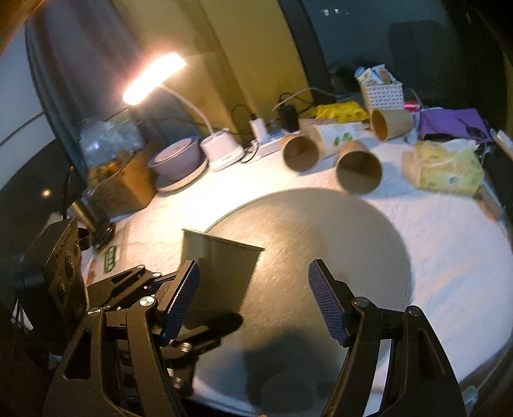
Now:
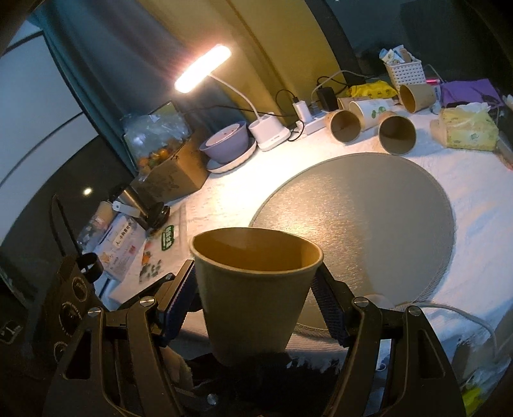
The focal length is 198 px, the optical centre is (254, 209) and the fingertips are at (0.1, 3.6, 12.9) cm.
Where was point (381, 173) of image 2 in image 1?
[334, 216]
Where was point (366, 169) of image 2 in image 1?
[317, 209]
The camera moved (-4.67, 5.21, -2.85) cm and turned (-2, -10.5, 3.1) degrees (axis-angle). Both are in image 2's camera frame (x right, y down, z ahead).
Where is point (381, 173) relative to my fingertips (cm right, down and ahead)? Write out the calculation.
Match in image 1: (334, 216)
Lens distortion: too large to triangulate
Depth by eye ≈ 26.1 cm
Right of the camera ≈ 20.1 cm
Down from the camera ≈ -5.7 cm
Offset = (right, down, depth) − fingertips = (20.1, -5.7, 26.1) − (0.1, 3.6, 12.9) = (20.0, -9.3, 13.2) cm
Between the fingers? no
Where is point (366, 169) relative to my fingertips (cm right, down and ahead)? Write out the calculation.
Match in image 1: (317, 209)
Lens distortion: too large to triangulate
Depth by eye ≈ 28.5 cm
Right of the camera ≈ 18.7 cm
Down from the camera ≈ -6.6 cm
Offset = (right, down, depth) − fingertips = (18.7, -6.6, 28.5) − (0.1, 3.6, 12.9) = (18.6, -10.2, 15.6) cm
Between the fingers? no
